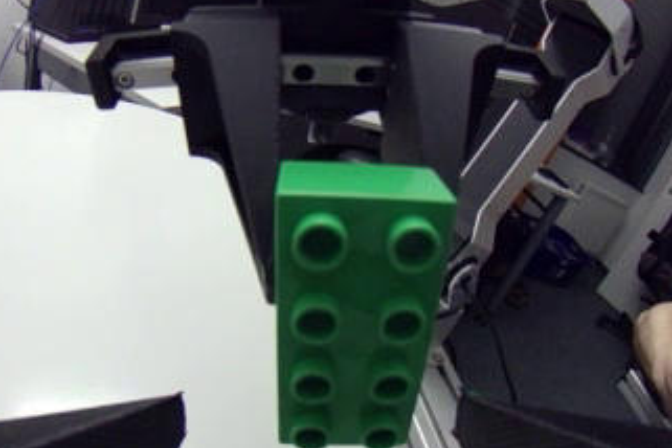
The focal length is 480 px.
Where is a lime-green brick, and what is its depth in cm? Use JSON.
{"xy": [365, 214], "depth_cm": 7.7}
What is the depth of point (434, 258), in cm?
7.8
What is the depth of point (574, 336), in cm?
236.3
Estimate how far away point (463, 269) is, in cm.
42.5
